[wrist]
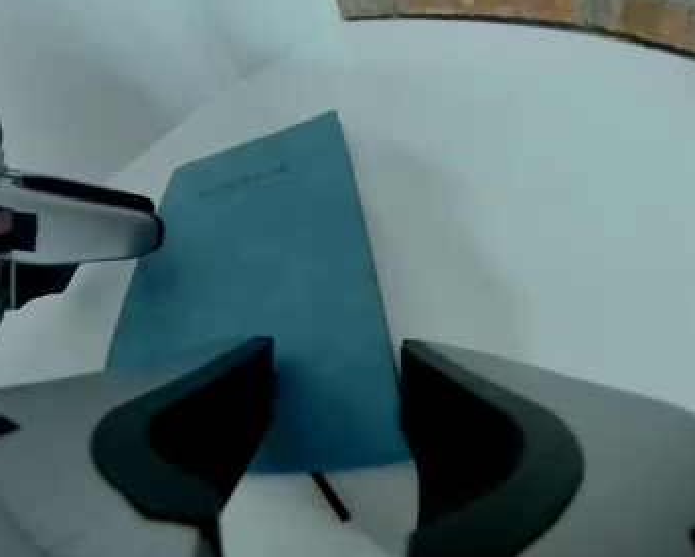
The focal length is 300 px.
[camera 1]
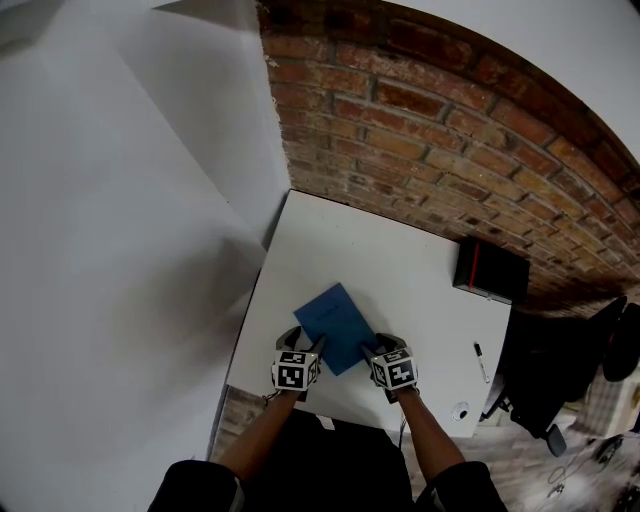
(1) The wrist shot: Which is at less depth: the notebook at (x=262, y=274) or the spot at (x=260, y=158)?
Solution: It's the notebook at (x=262, y=274).
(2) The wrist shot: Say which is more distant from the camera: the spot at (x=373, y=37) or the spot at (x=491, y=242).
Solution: the spot at (x=373, y=37)
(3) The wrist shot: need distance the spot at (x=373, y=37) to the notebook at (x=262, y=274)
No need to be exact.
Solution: ~13 inches
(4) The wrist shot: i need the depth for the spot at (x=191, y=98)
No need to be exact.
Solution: Maybe 13 inches.
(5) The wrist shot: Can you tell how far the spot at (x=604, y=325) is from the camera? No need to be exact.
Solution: It's roughly 4 inches from the lens.
